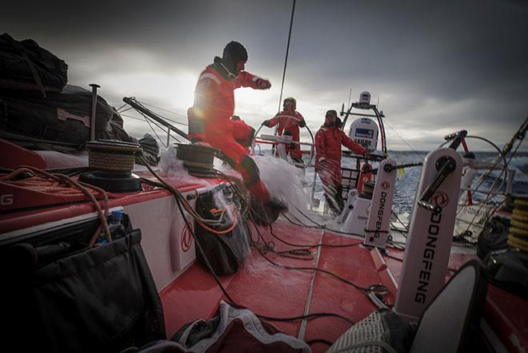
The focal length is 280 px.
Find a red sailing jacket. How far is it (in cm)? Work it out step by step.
Position in the image: (215, 101)
Edges: (192, 138), (241, 71)
Span in pixels = √((241 − 192)² + (138 − 71)²) = 83 px
Actual span ≈ 81.3 cm
Distance = focal length × actual span ÷ span in pixels = 280 × 81.3 ÷ 83 = 274.3 cm
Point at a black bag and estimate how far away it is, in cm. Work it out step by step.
Position in the image: (222, 243)
Edges: (202, 194), (235, 271)
Span in pixels = √((235 − 202)² + (271 − 194)²) = 84 px
Actual span ≈ 53.1 cm
Distance = focal length × actual span ÷ span in pixels = 280 × 53.1 ÷ 84 = 177.0 cm
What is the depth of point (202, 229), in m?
1.75
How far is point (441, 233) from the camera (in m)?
1.42
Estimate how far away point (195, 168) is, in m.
2.02
